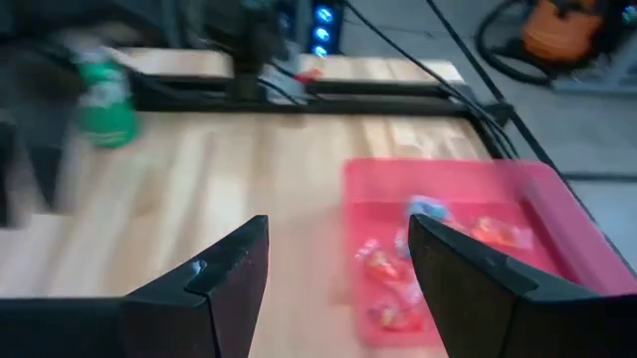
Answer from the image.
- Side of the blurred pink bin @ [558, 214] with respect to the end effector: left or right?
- right
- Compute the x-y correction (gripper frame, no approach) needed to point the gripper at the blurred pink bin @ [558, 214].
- 0.266 m right, then 0.113 m down
